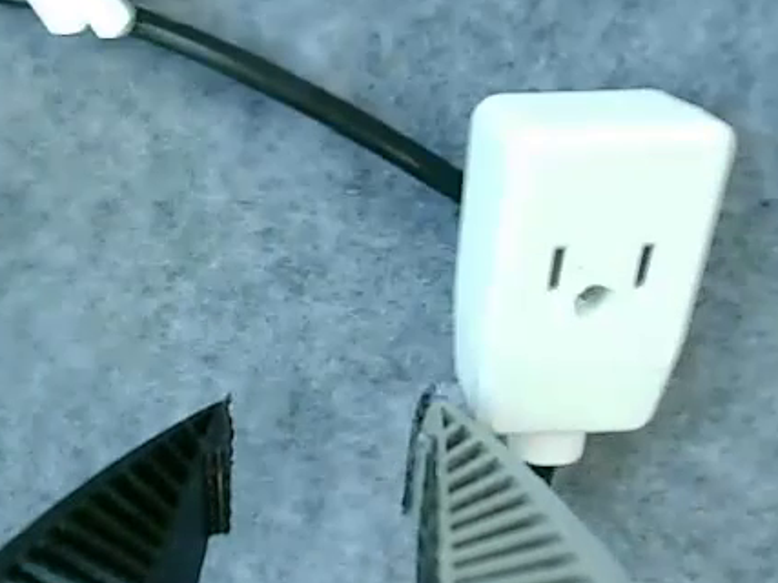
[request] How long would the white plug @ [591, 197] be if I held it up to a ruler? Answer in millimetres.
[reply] 57 millimetres
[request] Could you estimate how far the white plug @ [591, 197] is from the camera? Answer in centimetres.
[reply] 11.0 centimetres
